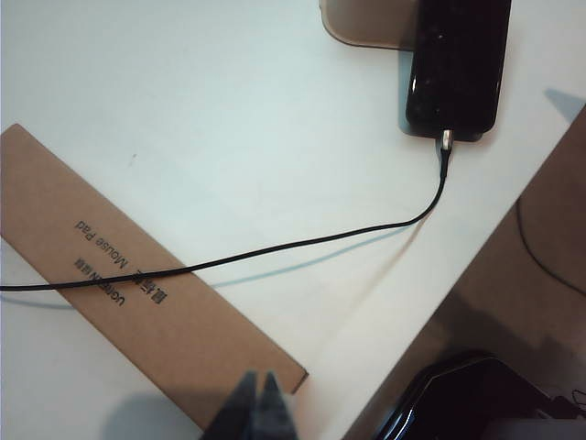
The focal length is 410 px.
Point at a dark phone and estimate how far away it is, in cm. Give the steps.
Location: (461, 38)
Endpoints: (412, 60), (501, 71)
Size in pixels = √((501 − 412)² + (71 − 60)²) = 90 px
Physical size ≈ 8.1 cm
Distance = focal length × physical size / size in pixels = 410 × 8.1 / 90 = 36.9 cm
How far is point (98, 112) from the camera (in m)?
0.41
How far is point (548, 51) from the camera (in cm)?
43.7
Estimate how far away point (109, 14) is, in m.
0.45
